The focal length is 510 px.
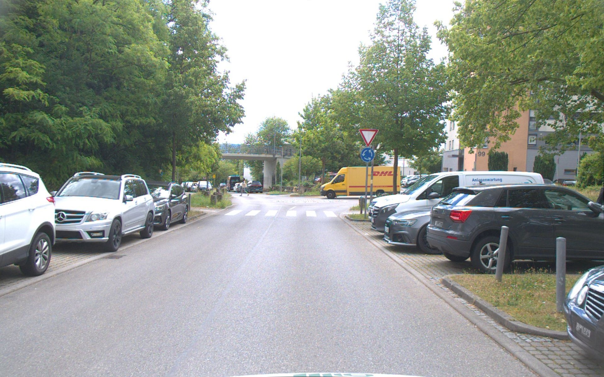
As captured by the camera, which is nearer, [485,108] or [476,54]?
[476,54]

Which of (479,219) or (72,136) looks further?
(72,136)

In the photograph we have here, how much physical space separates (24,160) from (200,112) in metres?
6.39

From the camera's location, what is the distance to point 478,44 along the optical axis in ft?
22.7

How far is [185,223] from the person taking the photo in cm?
1880

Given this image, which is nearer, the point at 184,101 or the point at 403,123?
the point at 184,101

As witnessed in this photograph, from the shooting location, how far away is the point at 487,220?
8.64m

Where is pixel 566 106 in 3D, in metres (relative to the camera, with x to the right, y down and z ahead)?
(12.15, -3.54, 23.81)

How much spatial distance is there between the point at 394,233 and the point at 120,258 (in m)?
6.07

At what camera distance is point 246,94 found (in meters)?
22.9

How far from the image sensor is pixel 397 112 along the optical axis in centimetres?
2165

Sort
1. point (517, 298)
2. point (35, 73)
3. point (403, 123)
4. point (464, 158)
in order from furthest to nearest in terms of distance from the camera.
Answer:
1. point (464, 158)
2. point (403, 123)
3. point (35, 73)
4. point (517, 298)

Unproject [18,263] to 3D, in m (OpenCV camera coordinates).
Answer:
(-4.24, 1.10, 7.47)

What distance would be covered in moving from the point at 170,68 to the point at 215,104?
3165mm

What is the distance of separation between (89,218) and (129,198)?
1.51 metres

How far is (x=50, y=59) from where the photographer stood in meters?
18.6

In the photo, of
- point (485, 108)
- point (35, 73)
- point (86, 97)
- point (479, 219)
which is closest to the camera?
point (479, 219)

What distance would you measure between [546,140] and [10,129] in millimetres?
22088

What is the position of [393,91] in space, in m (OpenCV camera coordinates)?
(3.89, -4.01, 22.80)

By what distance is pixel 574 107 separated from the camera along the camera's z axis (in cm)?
2267

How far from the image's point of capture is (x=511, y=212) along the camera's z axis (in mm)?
8683

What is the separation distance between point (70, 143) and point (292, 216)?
10.2 metres

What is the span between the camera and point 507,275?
8177 mm
